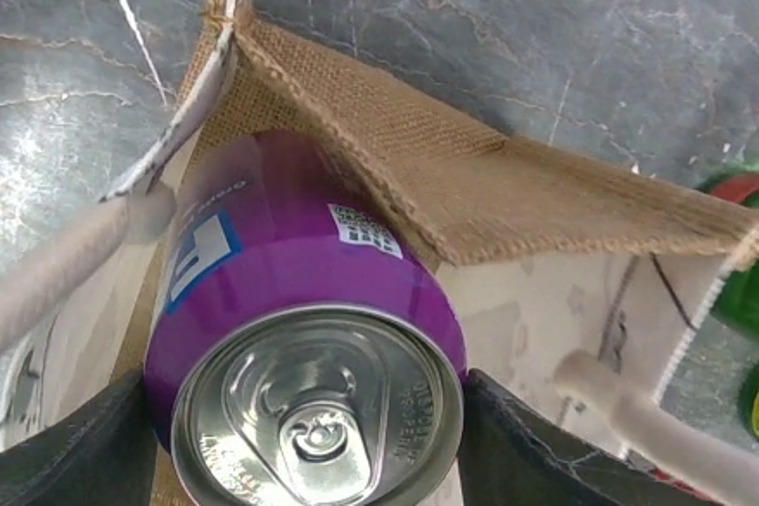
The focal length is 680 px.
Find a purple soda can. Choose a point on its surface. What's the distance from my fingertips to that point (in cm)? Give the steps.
Where the fingertips would meet: pixel (307, 392), depth ≈ 14.9 cm
Purple soda can: pixel (306, 361), depth ≈ 12.0 cm
Forward = object depth − fingertip depth = 12.0 − 14.9 = -2.9 cm
Right of the fingertips ≈ 0.0 cm
Down from the fingertips ≈ -0.9 cm
Straight-line distance = √(forward² + right² + down²) = √((-2.9)² + 0.0² + (-0.9)²) = 3.0 cm
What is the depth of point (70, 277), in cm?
11.9
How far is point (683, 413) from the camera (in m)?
0.35
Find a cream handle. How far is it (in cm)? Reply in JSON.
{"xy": [749, 482], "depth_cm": 11.6}
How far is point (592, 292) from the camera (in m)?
0.18
